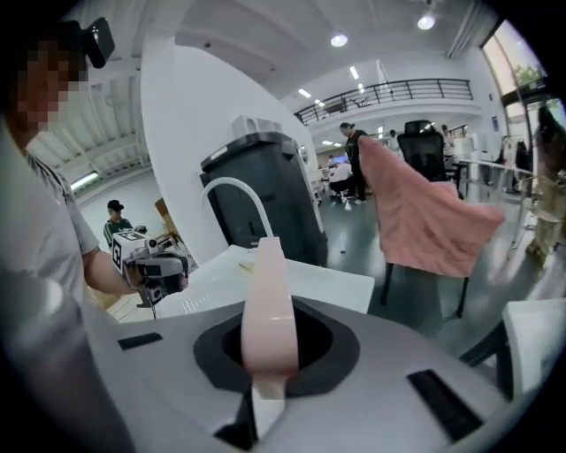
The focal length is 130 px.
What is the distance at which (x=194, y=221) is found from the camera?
0.724 meters

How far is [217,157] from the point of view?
58.7 centimetres

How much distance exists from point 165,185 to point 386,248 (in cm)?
122.1

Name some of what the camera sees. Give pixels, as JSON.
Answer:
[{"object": "dark bin", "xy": [265, 203]}, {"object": "dish", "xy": [249, 266]}, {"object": "pink-draped chair", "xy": [424, 212]}]

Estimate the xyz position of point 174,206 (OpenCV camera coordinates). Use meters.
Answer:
(-0.605, -0.114, 0.635)

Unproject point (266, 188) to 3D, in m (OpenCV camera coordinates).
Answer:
(-0.075, -0.195, 0.656)

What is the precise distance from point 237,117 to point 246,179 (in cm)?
195.8

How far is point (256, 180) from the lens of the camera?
0.656 m

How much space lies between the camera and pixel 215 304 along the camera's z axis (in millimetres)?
381

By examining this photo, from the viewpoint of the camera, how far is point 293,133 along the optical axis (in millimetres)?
2911

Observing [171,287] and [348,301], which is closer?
[171,287]

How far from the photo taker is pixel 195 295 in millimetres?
421

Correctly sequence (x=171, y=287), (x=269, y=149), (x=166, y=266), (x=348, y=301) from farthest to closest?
(x=269, y=149)
(x=348, y=301)
(x=171, y=287)
(x=166, y=266)

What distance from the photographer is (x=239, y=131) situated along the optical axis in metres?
1.732

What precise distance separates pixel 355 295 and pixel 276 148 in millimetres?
668

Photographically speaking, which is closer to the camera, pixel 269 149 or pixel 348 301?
pixel 348 301

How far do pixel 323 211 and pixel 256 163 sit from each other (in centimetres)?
198.7

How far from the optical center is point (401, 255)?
0.487 m
